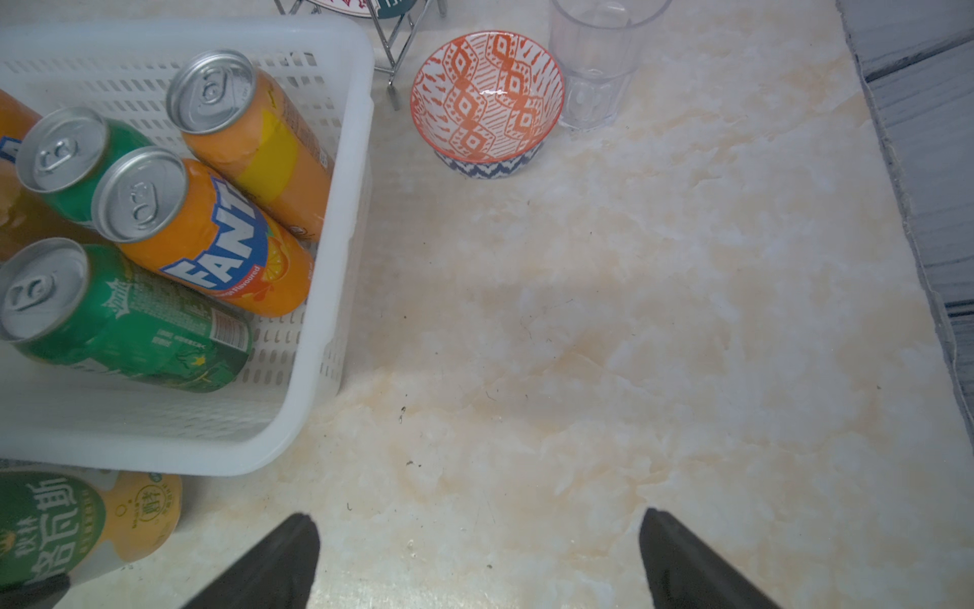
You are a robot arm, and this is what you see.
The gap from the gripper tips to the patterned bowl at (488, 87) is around thirty-one centimetres.
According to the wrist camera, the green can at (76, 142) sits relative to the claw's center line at nine centimetres up.
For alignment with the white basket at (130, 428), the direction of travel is left.
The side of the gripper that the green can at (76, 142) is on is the left.
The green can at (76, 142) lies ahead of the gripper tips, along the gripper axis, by fifteen centimetres.
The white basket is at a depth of eighteen centimetres.
